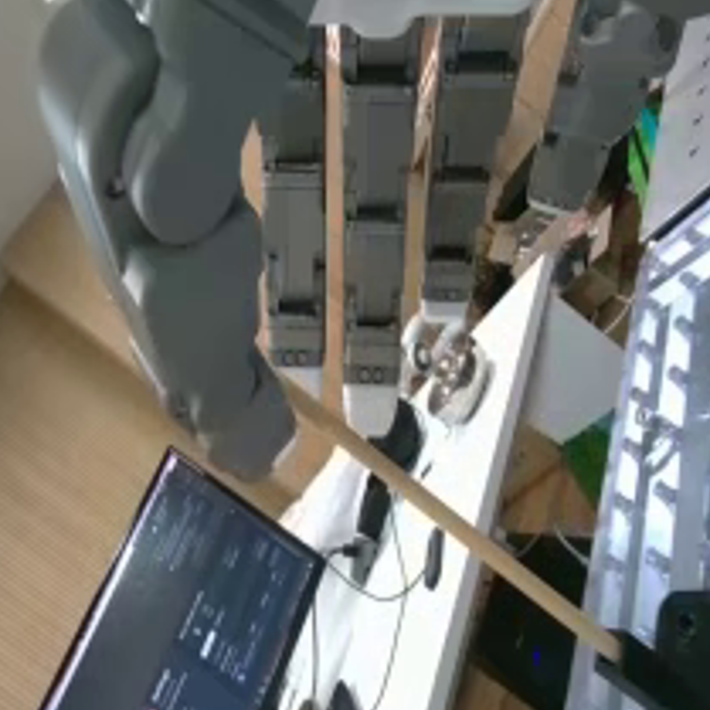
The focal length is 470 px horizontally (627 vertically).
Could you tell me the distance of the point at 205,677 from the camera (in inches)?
30.01

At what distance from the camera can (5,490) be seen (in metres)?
2.368

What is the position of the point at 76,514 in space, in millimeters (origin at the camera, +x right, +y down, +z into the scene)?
(-1458, 631, 2423)

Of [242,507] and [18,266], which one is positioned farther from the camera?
[18,266]

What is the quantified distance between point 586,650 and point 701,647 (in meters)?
0.064

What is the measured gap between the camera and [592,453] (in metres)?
0.994

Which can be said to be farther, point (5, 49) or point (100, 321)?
point (100, 321)

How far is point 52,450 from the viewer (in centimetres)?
246.0

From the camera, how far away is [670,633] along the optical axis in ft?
0.573

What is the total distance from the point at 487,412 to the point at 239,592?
18.94 inches

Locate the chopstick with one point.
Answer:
(453, 521)

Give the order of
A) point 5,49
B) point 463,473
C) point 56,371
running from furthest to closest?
point 56,371
point 5,49
point 463,473

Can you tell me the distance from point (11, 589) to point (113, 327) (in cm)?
107.8

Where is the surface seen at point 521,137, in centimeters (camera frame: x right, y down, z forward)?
(99.6, -97.9, 276.5)

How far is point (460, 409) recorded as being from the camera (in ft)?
2.246

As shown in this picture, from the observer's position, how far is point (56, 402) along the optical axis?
2.514 meters

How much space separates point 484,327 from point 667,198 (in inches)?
19.57

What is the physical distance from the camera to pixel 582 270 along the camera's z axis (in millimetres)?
1930
